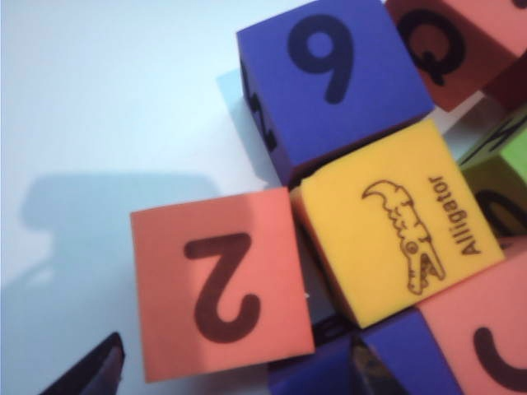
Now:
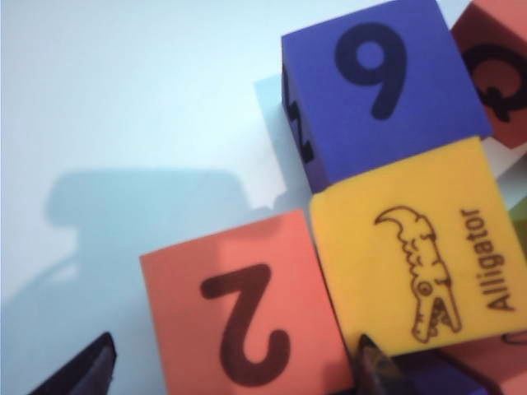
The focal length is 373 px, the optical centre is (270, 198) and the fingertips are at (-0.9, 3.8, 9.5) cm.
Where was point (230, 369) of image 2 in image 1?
[203, 326]
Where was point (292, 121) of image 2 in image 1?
[254, 112]
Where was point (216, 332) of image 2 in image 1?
[194, 291]
